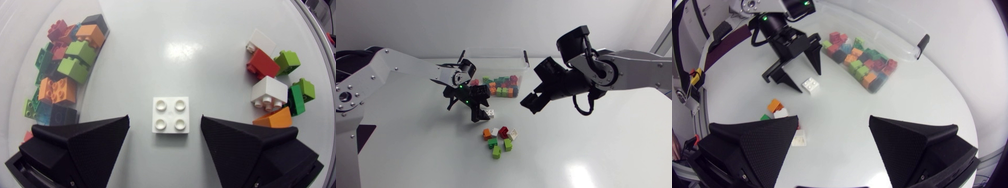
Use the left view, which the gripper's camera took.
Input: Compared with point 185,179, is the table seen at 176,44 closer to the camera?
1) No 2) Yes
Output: 1
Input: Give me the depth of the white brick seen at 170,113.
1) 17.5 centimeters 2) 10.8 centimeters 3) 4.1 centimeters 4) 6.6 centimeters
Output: 2
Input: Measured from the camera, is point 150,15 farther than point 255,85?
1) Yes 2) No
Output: 1
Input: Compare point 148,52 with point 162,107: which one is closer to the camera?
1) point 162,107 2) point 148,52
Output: 1
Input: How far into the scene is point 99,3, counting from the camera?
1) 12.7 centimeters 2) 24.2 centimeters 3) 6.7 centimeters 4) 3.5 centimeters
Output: 1
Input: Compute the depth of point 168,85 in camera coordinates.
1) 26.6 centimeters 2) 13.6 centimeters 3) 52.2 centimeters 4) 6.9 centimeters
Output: 2
